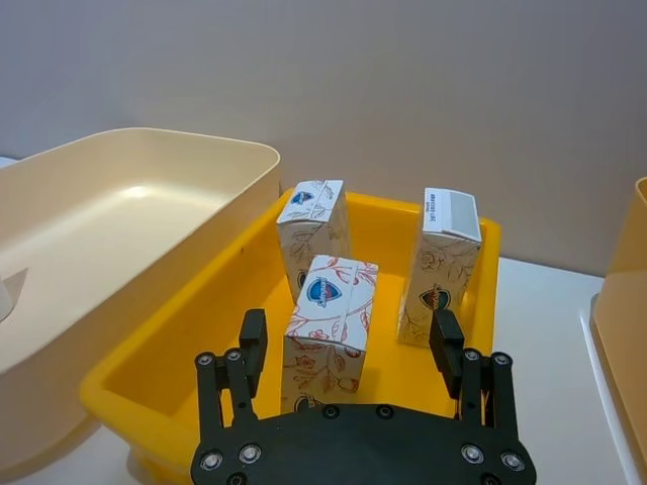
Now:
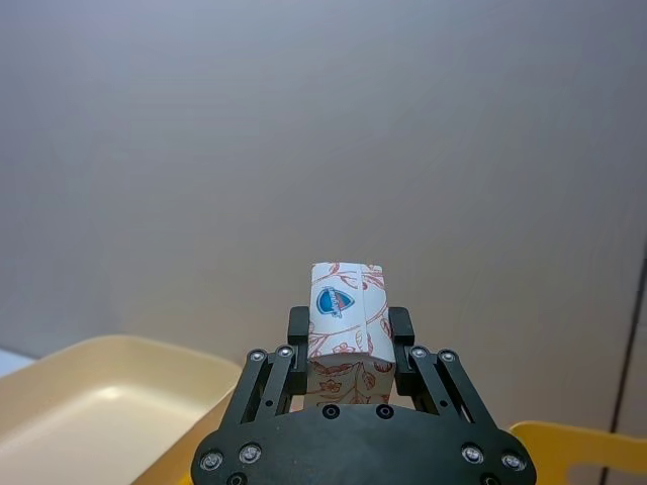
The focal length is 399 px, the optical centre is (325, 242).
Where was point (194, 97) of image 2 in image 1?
out of view
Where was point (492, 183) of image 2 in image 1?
out of view
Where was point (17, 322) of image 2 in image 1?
[22, 129]
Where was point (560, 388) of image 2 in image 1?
out of view
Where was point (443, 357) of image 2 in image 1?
on the gripper
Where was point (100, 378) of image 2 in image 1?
[122, 176]
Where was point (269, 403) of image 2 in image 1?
on the gripper
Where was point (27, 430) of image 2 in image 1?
[57, 225]
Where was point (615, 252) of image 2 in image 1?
out of view
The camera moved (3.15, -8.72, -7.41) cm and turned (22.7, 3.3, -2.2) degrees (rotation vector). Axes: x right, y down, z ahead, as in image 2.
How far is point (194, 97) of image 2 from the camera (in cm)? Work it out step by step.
Match in image 1: out of view, so can't triangulate
Depth by eye ≈ 46.0 cm
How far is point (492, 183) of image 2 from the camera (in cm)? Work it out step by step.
Match in image 1: out of view, so can't triangulate
Depth by eye ≈ 37.0 cm
